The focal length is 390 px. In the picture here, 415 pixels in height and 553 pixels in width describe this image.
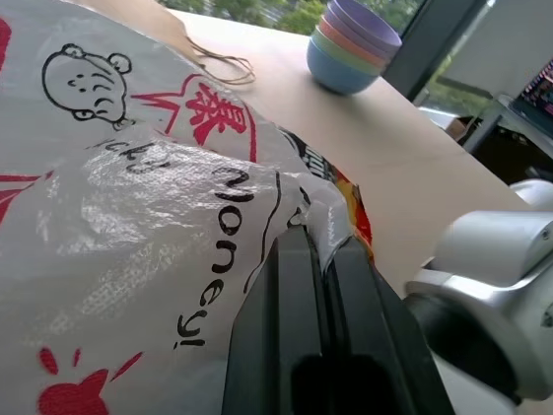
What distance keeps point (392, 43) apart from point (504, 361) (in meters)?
0.56

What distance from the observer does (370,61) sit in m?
0.62

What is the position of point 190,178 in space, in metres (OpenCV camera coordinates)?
(-0.024, -0.008, 0.106)

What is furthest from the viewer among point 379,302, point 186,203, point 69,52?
point 69,52

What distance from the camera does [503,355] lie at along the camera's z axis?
0.16 meters

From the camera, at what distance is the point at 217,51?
58.8cm

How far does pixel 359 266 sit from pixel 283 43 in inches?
29.43

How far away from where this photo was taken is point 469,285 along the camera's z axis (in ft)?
0.56

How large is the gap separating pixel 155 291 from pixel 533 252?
0.15 meters

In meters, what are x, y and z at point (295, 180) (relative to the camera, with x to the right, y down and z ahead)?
(0.005, -0.008, 0.110)

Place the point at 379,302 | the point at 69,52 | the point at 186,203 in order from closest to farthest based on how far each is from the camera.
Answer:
1. the point at 379,302
2. the point at 186,203
3. the point at 69,52

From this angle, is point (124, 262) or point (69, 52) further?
point (69, 52)

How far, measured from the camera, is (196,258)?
0.307ft

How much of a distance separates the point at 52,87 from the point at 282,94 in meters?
0.47

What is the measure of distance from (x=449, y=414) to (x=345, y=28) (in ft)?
2.05

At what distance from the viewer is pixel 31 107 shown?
127mm

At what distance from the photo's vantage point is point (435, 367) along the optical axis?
67mm

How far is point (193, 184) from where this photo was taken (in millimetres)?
105

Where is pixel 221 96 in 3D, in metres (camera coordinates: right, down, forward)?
(-0.022, -0.043, 0.151)

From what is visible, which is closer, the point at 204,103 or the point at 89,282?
the point at 89,282

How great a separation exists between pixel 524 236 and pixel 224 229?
0.437 feet

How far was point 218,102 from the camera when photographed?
14.9cm

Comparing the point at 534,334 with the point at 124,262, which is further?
the point at 534,334
